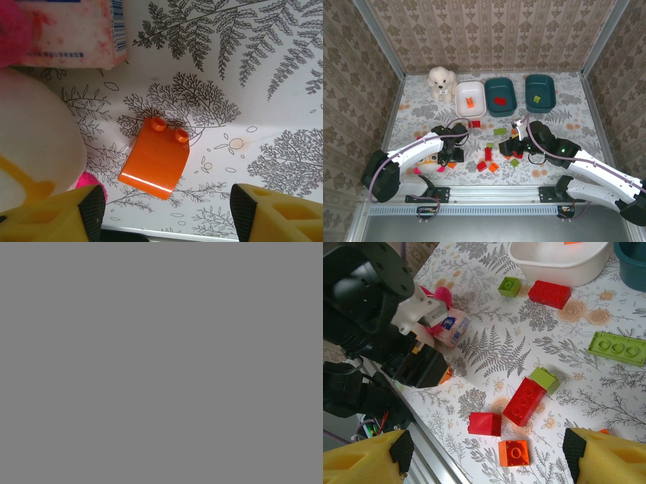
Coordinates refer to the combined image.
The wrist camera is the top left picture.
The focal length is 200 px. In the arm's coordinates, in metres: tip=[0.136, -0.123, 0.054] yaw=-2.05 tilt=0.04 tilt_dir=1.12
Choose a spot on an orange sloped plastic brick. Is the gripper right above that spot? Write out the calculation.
Orange sloped plastic brick: at (155, 164)
Going straight down, the gripper lands at: (167, 169)
Error right in the image ~ -0.007 m
Error up in the image ~ 0.003 m
Image right, in the arm's axes = (cos(yaw), sin(yaw)) = (cos(-2.05), sin(-2.05)) = (-0.461, -0.887)
Image up, in the arm's axes = (-sin(yaw), cos(yaw)) = (0.887, -0.461)
Move = error right * image right + error up * image up = -0.007 * (-0.461, -0.887) + 0.003 * (0.887, -0.461) = (0.006, 0.005) m
New position = tip + move = (0.136, -0.123) + (0.006, 0.005) = (0.142, -0.118) m
Distance to move = sqrt(0.006**2 + 0.005**2) = 0.008 m
Lined up (within 0.02 m)? 0.008 < 0.02, so yes
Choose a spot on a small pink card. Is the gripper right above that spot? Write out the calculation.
Small pink card: at (70, 35)
Going straight down, the gripper lands at: (167, 169)
Error right in the image ~ -0.040 m
Error up in the image ~ 0.070 m
Image right, in the arm's axes = (cos(yaw), sin(yaw)) = (cos(-2.05), sin(-2.05)) = (-0.461, -0.887)
Image up, in the arm's axes = (-sin(yaw), cos(yaw)) = (0.887, -0.461)
Move = error right * image right + error up * image up = -0.040 * (-0.461, -0.887) + 0.070 * (0.887, -0.461) = (0.081, 0.003) m
New position = tip + move = (0.136, -0.123) + (0.081, 0.003) = (0.217, -0.120) m
Distance to move = sqrt(0.081**2 + 0.003**2) = 0.081 m
Lined up (within 0.02 m)? 0.081 >= 0.02, so no
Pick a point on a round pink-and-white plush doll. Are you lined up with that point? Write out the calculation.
Round pink-and-white plush doll: at (35, 146)
Going straight down, the gripper lands at: (167, 169)
Error right in the image ~ -0.054 m
Error up in the image ~ 0.028 m
Image right, in the arm's axes = (cos(yaw), sin(yaw)) = (cos(-2.05), sin(-2.05)) = (-0.461, -0.887)
Image up, in the arm's axes = (-sin(yaw), cos(yaw)) = (0.887, -0.461)
Move = error right * image right + error up * image up = -0.054 * (-0.461, -0.887) + 0.028 * (0.887, -0.461) = (0.050, 0.035) m
New position = tip + move = (0.136, -0.123) + (0.050, 0.035) = (0.186, -0.088) m
Distance to move = sqrt(0.050**2 + 0.035**2) = 0.061 m
Lined up (within 0.02 m)? 0.061 >= 0.02, so no
